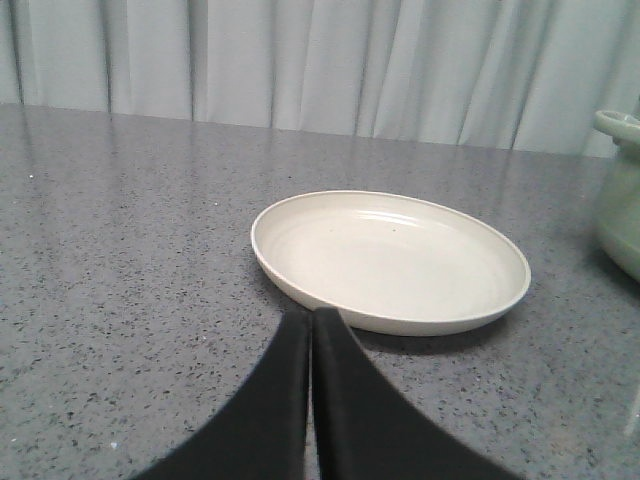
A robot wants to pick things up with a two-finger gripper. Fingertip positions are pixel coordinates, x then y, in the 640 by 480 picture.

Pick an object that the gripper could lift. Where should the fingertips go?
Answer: [[241, 262], [277, 262]]

